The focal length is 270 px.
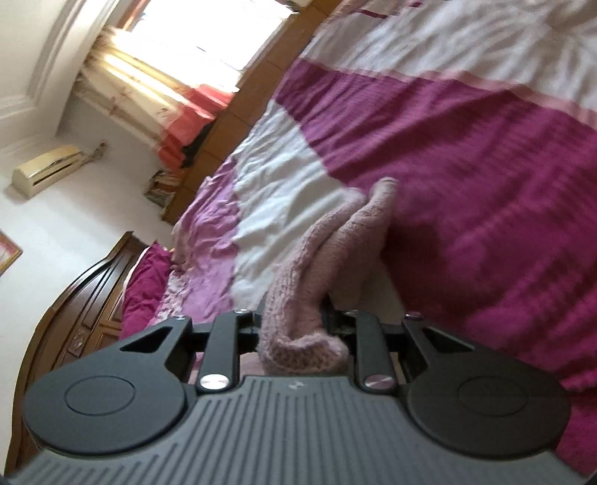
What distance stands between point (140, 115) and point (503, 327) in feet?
9.55

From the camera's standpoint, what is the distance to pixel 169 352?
0.07 m

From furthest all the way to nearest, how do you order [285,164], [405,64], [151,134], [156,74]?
1. [151,134]
2. [156,74]
3. [285,164]
4. [405,64]

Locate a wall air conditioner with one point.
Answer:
[49, 168]

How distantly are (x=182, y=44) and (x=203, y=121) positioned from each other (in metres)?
0.98

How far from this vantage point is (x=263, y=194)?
640 mm

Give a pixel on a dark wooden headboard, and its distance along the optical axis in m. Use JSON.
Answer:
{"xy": [75, 313], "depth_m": 1.173}

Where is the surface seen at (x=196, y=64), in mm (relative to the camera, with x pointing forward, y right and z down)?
(2255, -992, -1653)

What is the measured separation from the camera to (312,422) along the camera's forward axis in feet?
0.14

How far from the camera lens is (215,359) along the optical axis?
6.5 cm

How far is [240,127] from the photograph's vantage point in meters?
2.19

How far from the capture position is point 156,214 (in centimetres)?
252.3

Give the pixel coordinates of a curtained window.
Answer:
(194, 56)

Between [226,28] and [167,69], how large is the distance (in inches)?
29.35

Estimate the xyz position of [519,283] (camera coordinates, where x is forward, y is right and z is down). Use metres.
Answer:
(0.109, 0.116, 0.027)

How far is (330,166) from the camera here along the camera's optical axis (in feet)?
1.22

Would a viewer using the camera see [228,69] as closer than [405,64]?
No

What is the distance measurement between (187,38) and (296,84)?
2.32 meters

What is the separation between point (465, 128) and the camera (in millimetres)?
184
